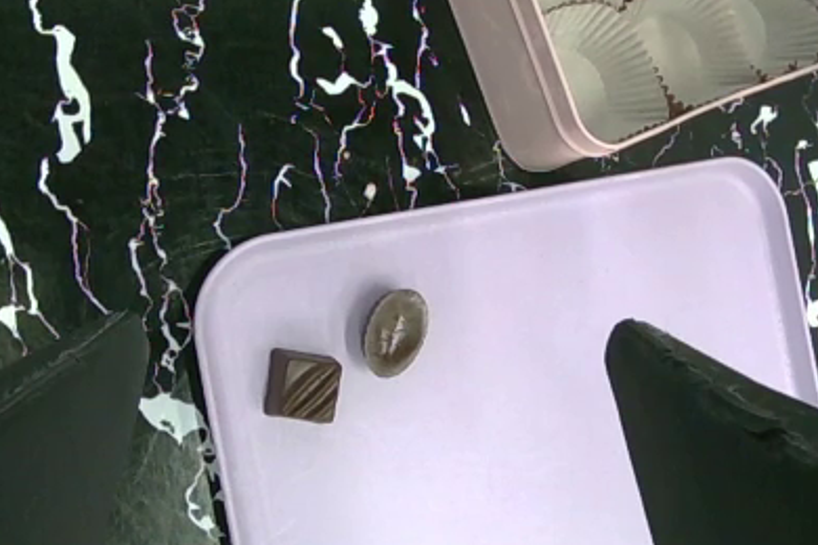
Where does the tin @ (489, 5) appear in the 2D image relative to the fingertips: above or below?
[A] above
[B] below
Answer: A
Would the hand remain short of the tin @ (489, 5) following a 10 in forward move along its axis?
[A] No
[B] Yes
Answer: A
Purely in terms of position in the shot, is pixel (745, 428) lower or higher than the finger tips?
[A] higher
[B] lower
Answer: B
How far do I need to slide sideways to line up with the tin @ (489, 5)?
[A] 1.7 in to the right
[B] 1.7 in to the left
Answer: A
